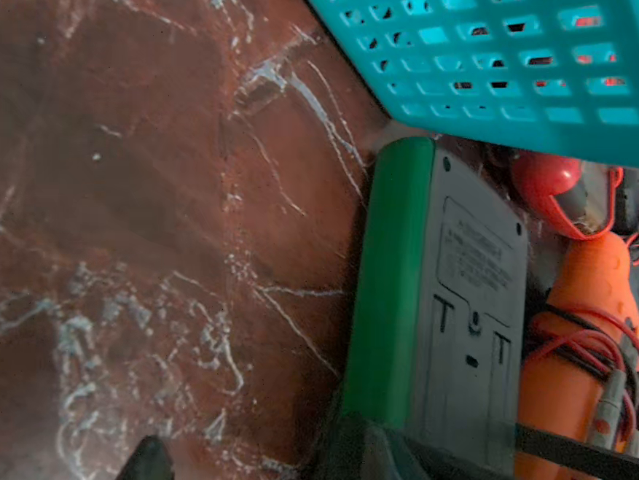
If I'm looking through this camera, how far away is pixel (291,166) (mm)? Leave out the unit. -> 167
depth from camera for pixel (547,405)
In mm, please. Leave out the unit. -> 252
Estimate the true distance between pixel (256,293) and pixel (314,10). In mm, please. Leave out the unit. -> 97
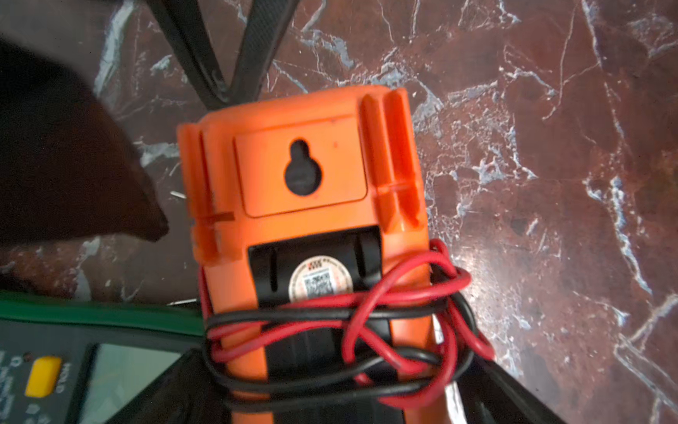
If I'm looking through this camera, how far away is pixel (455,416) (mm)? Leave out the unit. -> 126
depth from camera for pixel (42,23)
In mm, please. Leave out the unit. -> 160
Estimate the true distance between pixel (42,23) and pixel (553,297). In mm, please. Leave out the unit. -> 337
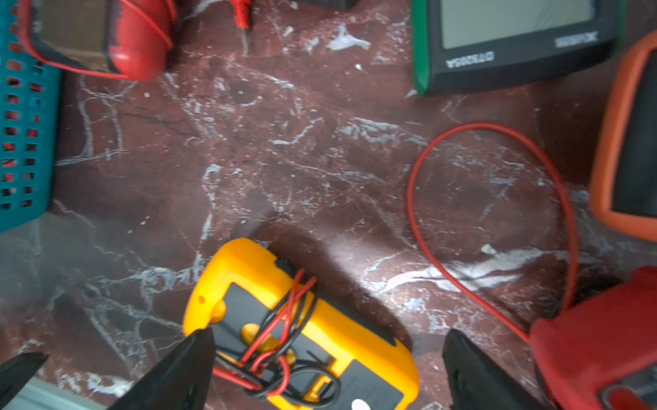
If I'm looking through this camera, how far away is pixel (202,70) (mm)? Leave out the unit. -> 175
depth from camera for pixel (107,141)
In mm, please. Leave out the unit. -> 198
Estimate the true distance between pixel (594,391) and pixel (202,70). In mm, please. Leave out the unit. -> 262
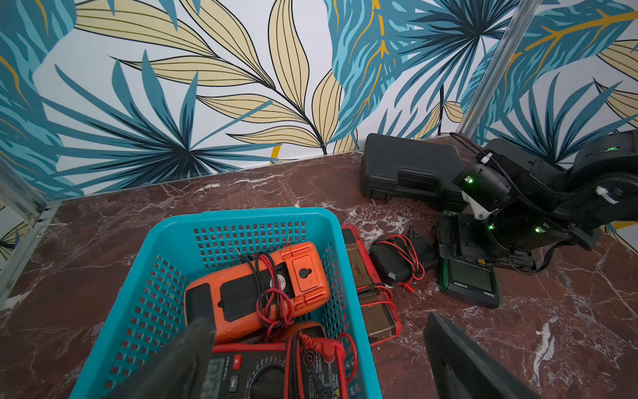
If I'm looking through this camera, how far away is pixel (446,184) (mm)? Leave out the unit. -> 479
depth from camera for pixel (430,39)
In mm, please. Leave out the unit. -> 572
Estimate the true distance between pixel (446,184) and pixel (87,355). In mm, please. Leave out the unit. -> 647
